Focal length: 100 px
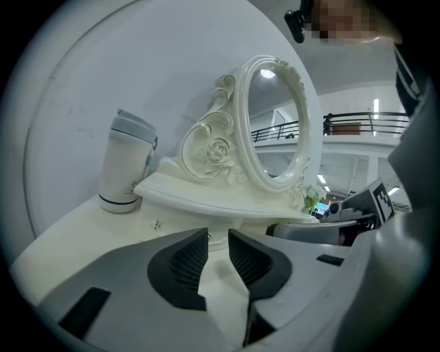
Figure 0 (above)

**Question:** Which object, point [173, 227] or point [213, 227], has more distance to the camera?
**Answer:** Point [213, 227]

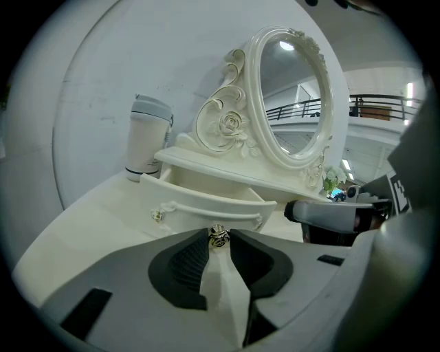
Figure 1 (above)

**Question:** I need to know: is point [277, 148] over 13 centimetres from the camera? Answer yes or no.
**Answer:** Yes

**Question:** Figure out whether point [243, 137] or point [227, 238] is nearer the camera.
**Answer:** Point [227, 238]

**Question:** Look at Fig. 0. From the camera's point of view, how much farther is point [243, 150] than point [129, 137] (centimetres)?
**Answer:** Around 16.0 centimetres

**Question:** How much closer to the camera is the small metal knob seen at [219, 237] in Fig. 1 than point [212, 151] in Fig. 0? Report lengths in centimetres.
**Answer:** 14.3 centimetres

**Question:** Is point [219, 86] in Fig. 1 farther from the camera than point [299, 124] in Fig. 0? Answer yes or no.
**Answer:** No

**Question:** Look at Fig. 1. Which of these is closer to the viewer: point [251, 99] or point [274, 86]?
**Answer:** Point [251, 99]

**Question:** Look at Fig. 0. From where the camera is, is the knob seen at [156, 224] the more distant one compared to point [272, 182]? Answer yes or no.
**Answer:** No

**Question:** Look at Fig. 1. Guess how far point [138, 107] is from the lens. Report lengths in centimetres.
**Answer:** Around 14.2 centimetres

